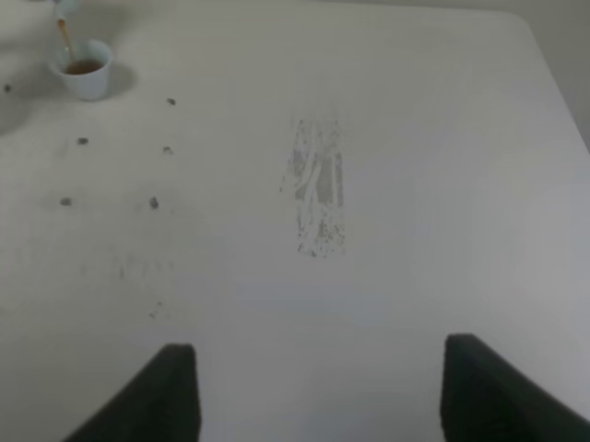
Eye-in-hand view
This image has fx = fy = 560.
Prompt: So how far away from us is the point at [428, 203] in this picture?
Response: It's roughly 19.5 in from the lens.

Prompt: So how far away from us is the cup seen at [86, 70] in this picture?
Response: It's roughly 21.5 in from the lens.

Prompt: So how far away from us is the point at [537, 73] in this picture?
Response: It's roughly 25.3 in from the lens.

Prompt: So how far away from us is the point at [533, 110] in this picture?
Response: It's roughly 23.4 in from the lens.

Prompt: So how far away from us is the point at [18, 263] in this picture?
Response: It's roughly 16.6 in from the lens.

